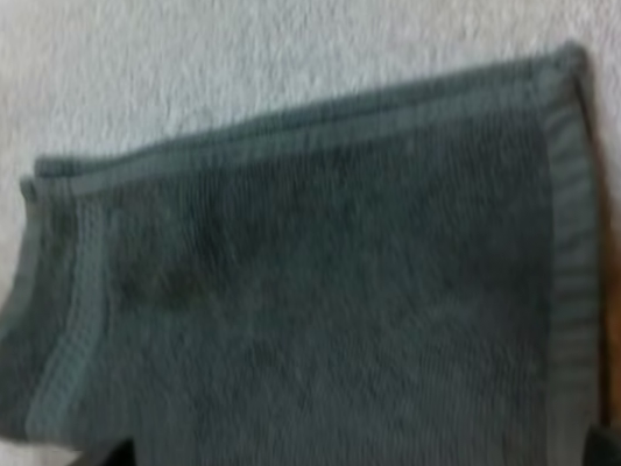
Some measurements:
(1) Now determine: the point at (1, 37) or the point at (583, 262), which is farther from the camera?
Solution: The point at (1, 37)
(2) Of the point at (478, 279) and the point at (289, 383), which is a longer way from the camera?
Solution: The point at (289, 383)
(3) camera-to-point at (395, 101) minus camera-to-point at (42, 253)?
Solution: -107 mm
